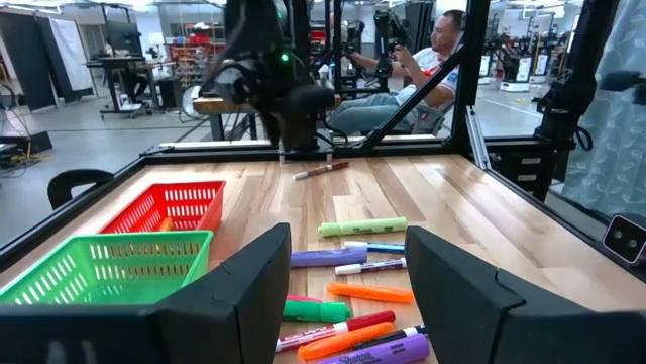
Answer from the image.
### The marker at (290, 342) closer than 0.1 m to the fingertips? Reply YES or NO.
NO.

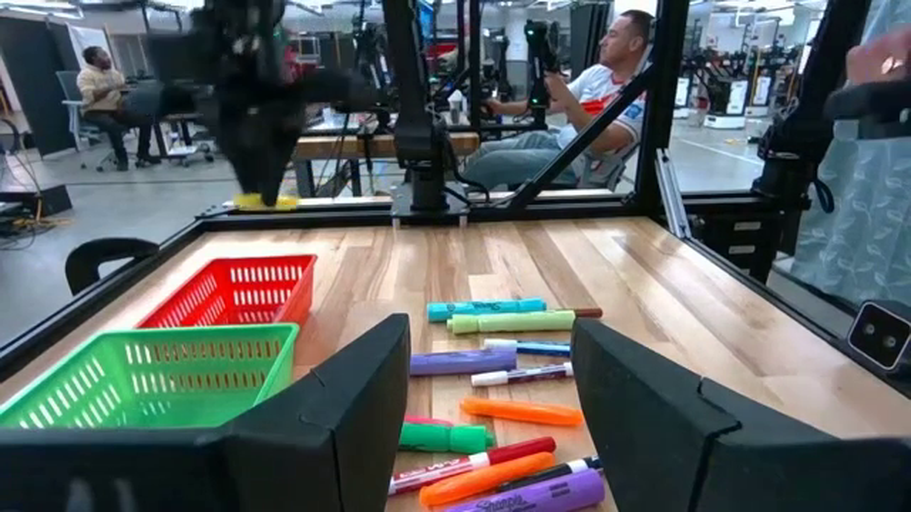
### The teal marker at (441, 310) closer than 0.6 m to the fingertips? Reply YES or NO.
YES.

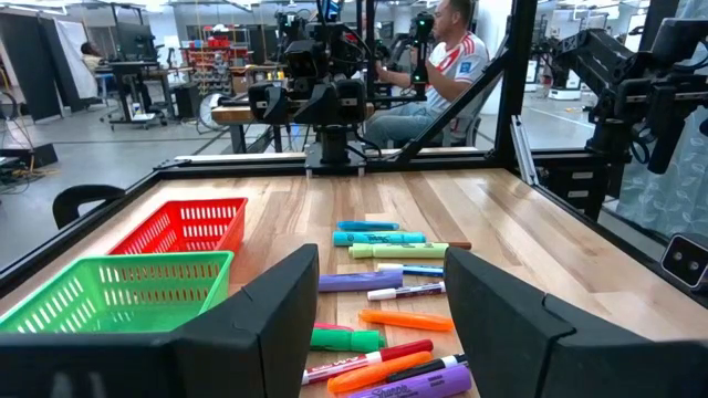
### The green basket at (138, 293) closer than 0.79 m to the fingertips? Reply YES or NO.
YES.

